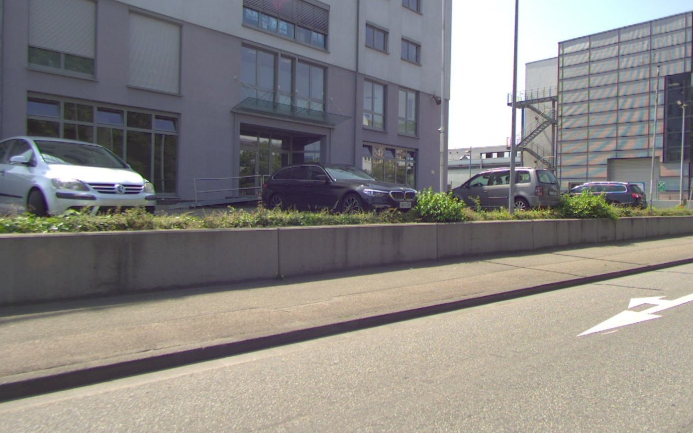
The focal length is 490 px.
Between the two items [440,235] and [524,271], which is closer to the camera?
[524,271]

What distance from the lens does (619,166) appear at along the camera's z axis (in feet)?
135

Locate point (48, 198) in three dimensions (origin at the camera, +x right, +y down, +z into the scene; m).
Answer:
(-4.39, -0.26, 7.40)

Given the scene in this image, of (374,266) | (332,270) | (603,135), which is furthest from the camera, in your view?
(603,135)

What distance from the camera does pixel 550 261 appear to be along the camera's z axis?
11508mm

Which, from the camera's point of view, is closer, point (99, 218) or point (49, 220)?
point (49, 220)

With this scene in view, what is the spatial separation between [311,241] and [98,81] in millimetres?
11971

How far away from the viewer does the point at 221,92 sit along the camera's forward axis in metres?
19.9

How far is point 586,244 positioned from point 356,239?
9387 mm

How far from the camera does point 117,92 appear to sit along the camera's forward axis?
17.1m

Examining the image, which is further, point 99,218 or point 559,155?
point 559,155

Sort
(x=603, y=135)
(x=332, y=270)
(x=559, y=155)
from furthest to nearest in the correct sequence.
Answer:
(x=559, y=155), (x=603, y=135), (x=332, y=270)

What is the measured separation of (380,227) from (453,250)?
241 cm

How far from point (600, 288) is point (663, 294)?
99 cm

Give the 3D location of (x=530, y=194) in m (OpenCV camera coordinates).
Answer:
(5.97, -0.69, 15.82)

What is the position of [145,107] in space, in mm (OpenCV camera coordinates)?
(-7200, -3782, 17824)

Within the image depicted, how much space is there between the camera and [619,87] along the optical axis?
40.5 meters

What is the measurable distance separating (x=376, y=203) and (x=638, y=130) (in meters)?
37.3

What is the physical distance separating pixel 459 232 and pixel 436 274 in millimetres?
2635

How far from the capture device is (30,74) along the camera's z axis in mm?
15282

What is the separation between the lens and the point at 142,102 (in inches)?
697

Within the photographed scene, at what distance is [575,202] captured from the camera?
53.1ft

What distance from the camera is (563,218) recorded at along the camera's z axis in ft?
48.7
